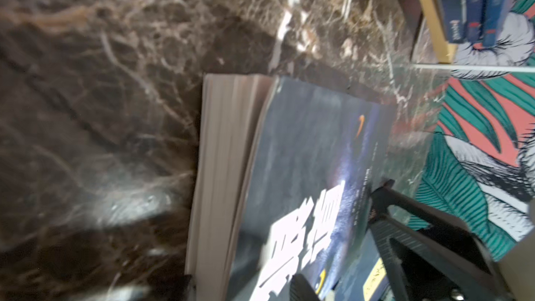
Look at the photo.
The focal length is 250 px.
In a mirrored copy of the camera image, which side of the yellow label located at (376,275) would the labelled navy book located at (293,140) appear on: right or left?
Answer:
right
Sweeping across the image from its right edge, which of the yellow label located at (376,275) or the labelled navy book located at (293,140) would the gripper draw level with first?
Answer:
the yellow label
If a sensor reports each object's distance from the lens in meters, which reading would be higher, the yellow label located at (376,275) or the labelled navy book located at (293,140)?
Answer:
the yellow label
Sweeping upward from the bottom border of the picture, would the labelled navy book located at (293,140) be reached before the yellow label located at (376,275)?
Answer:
no
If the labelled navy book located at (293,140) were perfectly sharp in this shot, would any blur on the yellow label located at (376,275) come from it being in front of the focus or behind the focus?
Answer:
behind the focus
